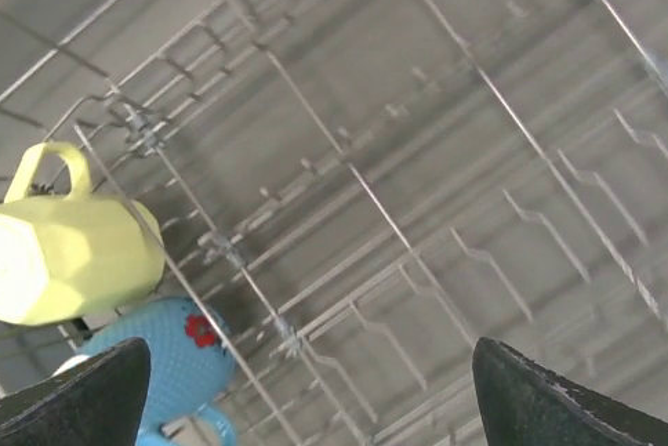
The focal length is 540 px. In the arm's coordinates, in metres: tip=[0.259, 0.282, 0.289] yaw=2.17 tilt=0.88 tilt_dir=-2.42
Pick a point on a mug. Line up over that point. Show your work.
Mug: at (191, 362)
Where the gripper would land: (364, 299)
Gap right in the image ≈ -0.104 m
Gap up in the image ≈ -0.038 m
Image right, in the arm's axes = (cos(yaw), sin(yaw)) = (cos(2.17), sin(2.17)) = (-0.564, 0.826)
Image up, in the arm's axes = (-sin(yaw), cos(yaw)) = (-0.826, -0.564)
Move = gap right * image right + gap up * image up = -0.104 * (-0.564, 0.826) + (-0.038) * (-0.826, -0.564) = (0.090, -0.064) m
Target = tip + move = (0.259, 0.282) + (0.090, -0.064) = (0.349, 0.218) m
Distance to move = sqrt(0.090^2 + (-0.064)^2) = 0.110 m
Lined up to begin with (within 0.02 m)? 0.110 >= 0.02, so no
